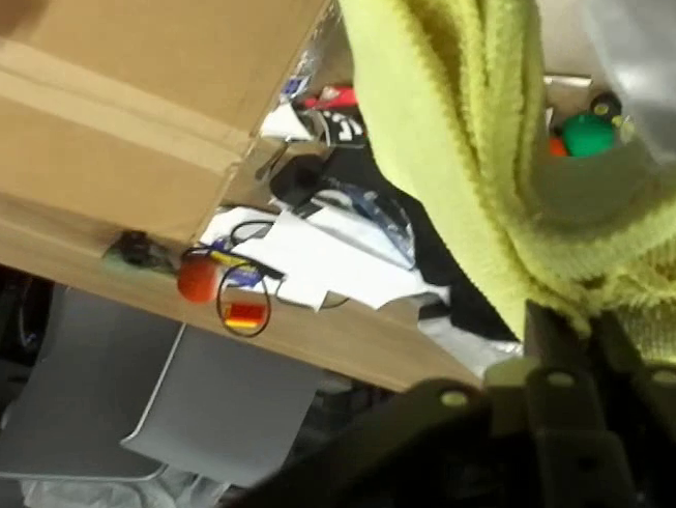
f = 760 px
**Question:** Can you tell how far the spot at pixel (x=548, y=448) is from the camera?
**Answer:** 0.10 metres

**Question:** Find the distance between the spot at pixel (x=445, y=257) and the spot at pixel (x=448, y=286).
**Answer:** 0.18 metres

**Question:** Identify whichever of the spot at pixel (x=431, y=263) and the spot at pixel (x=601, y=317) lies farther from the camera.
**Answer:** the spot at pixel (x=431, y=263)

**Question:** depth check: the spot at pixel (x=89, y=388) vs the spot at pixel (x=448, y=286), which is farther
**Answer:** the spot at pixel (x=89, y=388)

